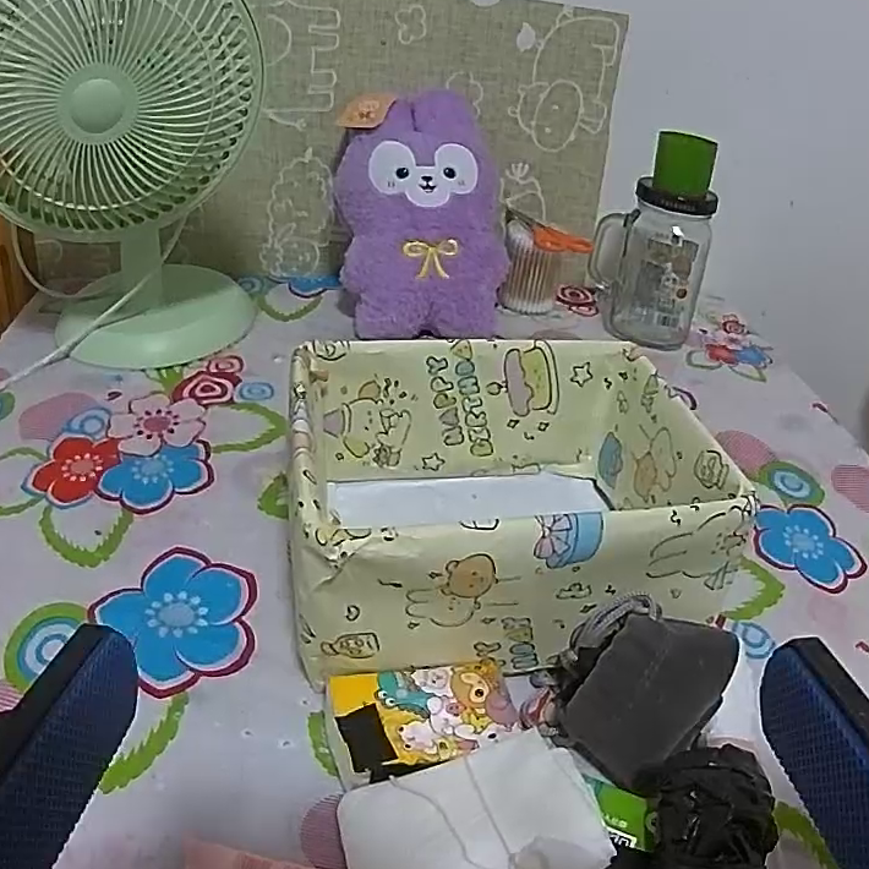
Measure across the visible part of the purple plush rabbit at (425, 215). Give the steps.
Real span ~ 12.6 cm
Edges: (345, 222), (495, 209)
Span in the image = sqrt((495 - 345)**2 + (222 - 209)**2) = 151 px
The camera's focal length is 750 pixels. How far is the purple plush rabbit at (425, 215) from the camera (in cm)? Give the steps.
Distance from the camera = focal length * real span / span in the image = 750 * 12.6 / 151 = 62.6 cm
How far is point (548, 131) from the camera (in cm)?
68.0
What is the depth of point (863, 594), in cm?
40.1
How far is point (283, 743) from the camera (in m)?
0.296
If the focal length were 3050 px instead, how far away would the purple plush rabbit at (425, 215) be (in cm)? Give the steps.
Distance from the camera = focal length * real span / span in the image = 3050 * 12.6 / 151 = 254.5 cm
